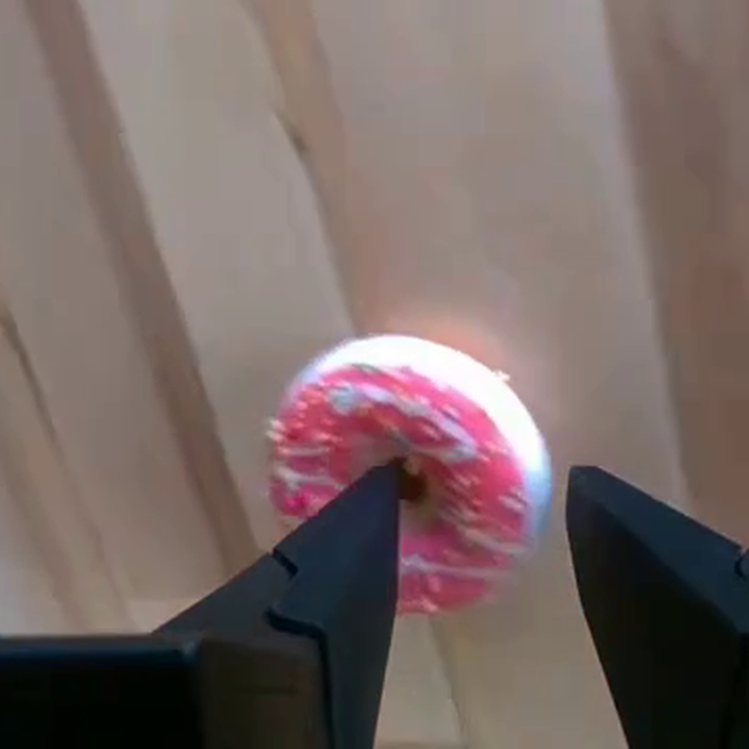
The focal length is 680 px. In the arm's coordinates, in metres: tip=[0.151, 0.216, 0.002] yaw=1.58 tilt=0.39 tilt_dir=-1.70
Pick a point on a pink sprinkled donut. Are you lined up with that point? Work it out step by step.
Pink sprinkled donut: at (417, 483)
Going straight down, the gripper lands at: (495, 491)
Offset right in the image: about -0.013 m
Offset up in the image: about -0.001 m
Image right, in the arm's axes = (cos(yaw), sin(yaw)) = (cos(1.58), sin(1.58)) = (-0.009, 1.000)
Image up, in the arm's axes = (-sin(yaw), cos(yaw)) = (-1.000, -0.009)
Move = offset right * image right + offset up * image up = -0.013 * (-0.009, 1.000) + (-0.001) * (-1.000, -0.009) = (0.001, -0.013) m
Goal = tip + move = (0.151, 0.216) + (0.001, -0.013) = (0.152, 0.203) m
Distance to move = sqrt(0.001^2 + (-0.013)^2) = 0.013 m
Lined up (within 0.02 m)? 0.013 < 0.02, so yes
